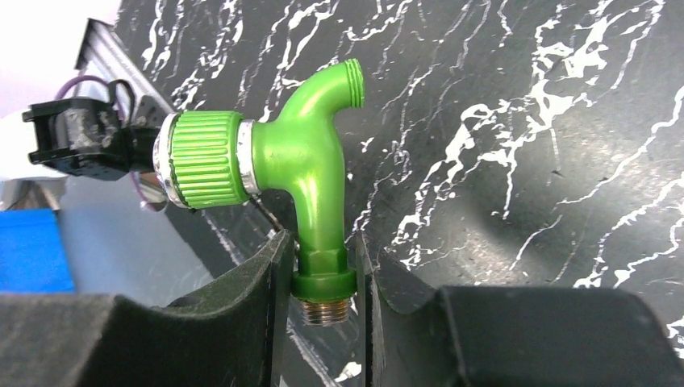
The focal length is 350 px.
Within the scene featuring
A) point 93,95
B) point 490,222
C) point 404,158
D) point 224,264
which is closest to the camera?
point 490,222

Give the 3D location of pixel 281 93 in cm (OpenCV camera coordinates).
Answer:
(-6.7, -11.3, 37.9)

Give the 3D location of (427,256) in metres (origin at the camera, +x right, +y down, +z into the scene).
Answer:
(0.072, 0.051, 0.297)

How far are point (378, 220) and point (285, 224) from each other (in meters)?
0.11

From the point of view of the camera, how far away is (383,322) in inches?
2.59

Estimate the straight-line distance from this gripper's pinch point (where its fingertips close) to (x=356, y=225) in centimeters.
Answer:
18.6

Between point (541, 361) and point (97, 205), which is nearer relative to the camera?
point (541, 361)

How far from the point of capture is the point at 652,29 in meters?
0.22

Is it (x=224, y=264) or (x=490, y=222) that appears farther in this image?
(x=224, y=264)

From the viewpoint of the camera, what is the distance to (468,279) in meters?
0.28

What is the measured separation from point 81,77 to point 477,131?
600 millimetres

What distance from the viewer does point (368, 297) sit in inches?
3.81

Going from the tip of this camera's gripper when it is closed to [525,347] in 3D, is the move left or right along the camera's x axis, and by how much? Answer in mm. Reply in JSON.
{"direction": "right", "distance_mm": 24}

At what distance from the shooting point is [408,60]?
0.30 meters

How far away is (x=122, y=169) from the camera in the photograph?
40.6cm

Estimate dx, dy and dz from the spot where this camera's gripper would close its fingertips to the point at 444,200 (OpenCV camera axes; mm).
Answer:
(92, -15, 140)

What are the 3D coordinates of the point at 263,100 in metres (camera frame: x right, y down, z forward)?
(-0.089, -0.109, 0.394)

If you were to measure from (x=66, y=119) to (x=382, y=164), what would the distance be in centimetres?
33.2

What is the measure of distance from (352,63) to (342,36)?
0.22 metres

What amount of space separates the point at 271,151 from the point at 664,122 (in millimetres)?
244

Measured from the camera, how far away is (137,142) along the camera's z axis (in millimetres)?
424

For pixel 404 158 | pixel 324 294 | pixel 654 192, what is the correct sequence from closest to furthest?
pixel 324 294 → pixel 654 192 → pixel 404 158

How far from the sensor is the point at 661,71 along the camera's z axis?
216 mm

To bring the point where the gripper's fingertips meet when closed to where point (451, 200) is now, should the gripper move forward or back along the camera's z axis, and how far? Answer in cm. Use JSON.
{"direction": "forward", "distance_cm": 13.6}

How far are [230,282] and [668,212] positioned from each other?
0.867 ft

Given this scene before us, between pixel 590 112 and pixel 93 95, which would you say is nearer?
pixel 590 112

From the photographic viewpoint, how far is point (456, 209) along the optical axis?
284 mm
